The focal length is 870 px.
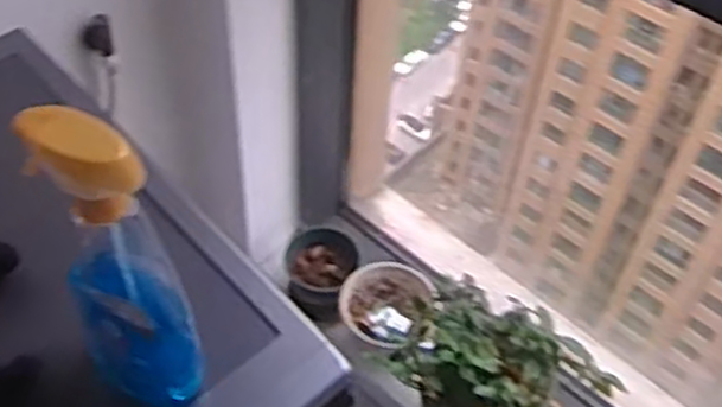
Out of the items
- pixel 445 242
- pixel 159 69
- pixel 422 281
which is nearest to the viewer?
pixel 159 69

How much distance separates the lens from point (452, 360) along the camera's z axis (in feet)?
4.305

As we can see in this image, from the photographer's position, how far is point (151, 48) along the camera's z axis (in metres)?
1.315

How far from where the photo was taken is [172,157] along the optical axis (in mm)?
1464

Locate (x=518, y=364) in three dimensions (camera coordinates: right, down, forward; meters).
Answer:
(0.227, 0.236, 1.344)

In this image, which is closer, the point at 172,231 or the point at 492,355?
the point at 172,231

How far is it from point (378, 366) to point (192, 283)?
747 mm

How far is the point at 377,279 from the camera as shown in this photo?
156.6cm

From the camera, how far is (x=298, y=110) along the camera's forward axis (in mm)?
1437

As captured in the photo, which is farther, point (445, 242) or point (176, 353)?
point (445, 242)

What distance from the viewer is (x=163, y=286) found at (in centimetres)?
56.6

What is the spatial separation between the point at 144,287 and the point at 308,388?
17.9 cm

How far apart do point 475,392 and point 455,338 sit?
103 mm

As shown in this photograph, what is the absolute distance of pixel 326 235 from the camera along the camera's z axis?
1.602 metres

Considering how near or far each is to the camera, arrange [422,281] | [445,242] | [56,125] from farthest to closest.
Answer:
[445,242], [422,281], [56,125]

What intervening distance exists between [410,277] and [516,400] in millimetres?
347

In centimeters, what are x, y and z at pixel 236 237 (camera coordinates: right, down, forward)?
(-22.7, 6.2, 156.4)

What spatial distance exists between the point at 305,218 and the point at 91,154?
1.241 metres

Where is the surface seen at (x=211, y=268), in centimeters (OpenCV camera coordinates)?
(-12.0, 5.2, 68.9)

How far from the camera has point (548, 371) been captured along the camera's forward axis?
135.0cm

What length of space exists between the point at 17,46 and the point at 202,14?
1.546 feet

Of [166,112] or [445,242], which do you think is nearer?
[166,112]

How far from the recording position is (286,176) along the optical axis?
1.553 meters
